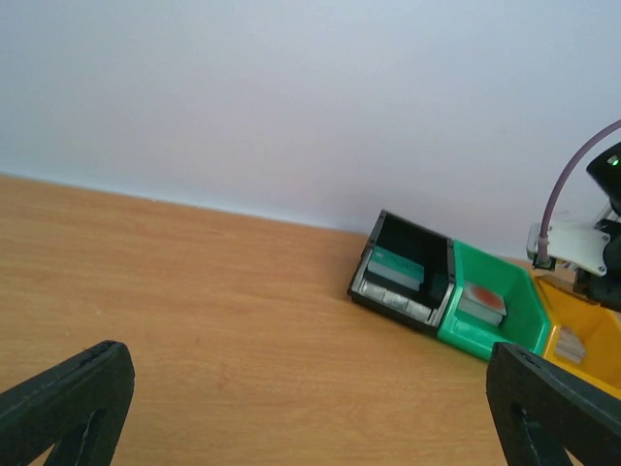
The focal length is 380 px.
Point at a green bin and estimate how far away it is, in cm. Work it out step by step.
Pixel: (525, 327)
Opposite edges: (452, 296), (547, 313)
Size in the image = √((547 − 452)² + (313 − 296)²) = 97 px
Actual size ≈ 12.4 cm
Depth = focal length × actual size / size in the image = 380 × 12.4 / 97 = 48.6 cm
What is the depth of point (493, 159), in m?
0.698
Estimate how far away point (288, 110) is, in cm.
58.0
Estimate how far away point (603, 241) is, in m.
0.418
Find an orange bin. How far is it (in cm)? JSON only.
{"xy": [596, 324], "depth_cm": 54.7}
